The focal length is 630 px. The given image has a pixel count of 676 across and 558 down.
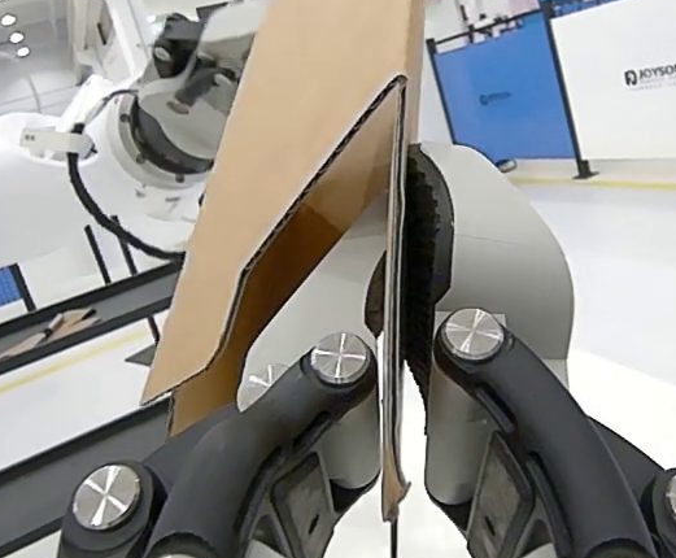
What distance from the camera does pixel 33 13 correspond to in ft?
18.370

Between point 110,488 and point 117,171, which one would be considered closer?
point 110,488

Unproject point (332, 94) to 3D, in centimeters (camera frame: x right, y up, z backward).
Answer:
(-0.3, 3.0, -10.3)

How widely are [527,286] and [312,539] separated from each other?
4.7cm

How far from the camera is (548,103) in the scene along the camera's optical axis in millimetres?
3904

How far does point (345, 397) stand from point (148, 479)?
0.025 metres

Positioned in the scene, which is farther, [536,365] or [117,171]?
[117,171]

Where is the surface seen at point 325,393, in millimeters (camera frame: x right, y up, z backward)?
(-3, -15, -86)

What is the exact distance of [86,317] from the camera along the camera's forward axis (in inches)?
50.84

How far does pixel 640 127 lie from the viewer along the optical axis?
10.973 ft

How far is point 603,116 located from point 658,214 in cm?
109.5

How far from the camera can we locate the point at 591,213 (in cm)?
303.0

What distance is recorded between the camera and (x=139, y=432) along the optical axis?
1.497 metres

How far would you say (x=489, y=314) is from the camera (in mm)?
89

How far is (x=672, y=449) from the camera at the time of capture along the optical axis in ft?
1.549

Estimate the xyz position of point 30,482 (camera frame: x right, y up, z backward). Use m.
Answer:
(-0.641, -0.415, -1.446)

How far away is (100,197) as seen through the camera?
369 millimetres

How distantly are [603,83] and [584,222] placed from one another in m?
1.065
